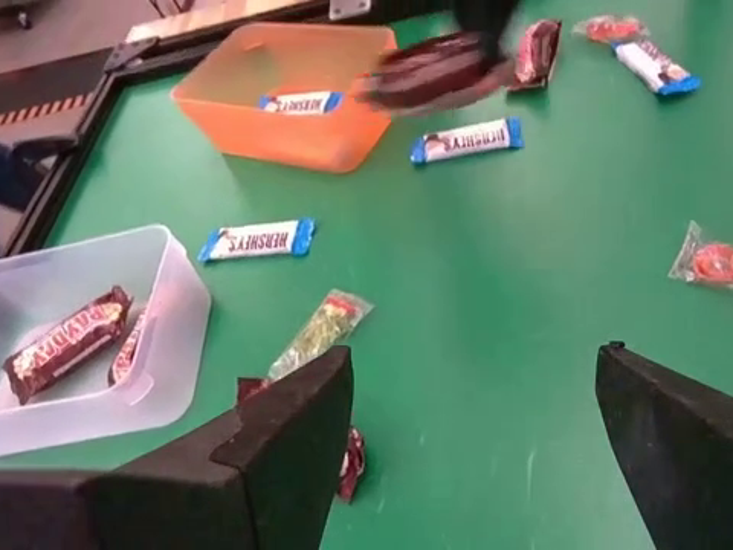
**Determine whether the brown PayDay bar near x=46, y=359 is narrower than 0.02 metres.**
No.

